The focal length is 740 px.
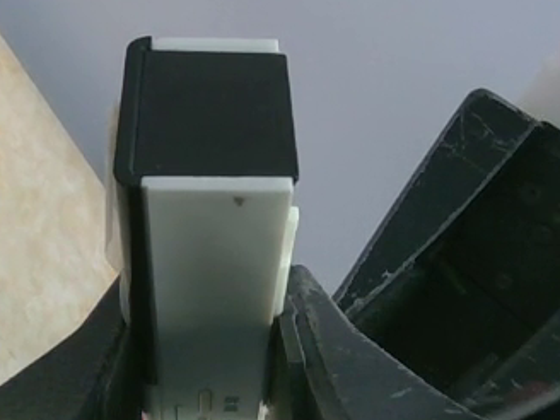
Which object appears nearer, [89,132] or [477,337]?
[477,337]

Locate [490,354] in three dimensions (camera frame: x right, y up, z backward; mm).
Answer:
(58, -40, -212)

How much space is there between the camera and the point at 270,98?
0.326 feet

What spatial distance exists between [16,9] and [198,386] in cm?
75.2

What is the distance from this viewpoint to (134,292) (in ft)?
0.349

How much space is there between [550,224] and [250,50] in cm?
13.8

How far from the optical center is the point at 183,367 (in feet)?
0.396

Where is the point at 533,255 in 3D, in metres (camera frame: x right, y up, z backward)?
(0.071, -0.013, -0.215)

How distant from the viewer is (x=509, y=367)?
0.193m

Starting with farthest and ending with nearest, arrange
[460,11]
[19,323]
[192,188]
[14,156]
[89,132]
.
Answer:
[89,132]
[460,11]
[14,156]
[19,323]
[192,188]

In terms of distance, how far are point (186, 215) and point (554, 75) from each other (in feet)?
0.563

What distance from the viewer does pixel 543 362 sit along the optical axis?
0.632 feet

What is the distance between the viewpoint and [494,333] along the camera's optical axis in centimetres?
21.5

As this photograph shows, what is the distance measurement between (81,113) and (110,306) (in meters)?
0.753

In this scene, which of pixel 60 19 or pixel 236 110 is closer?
pixel 236 110

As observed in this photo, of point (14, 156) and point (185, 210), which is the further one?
point (14, 156)

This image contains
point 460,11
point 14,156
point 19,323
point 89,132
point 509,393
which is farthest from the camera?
point 89,132

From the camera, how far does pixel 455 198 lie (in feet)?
0.698

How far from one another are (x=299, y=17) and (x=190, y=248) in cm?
70.7

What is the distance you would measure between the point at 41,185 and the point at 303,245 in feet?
1.121

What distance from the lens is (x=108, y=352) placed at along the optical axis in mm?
101

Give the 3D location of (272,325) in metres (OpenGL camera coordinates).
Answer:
(-0.001, -0.018, -0.116)

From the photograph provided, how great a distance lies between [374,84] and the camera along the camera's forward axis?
80.6 centimetres
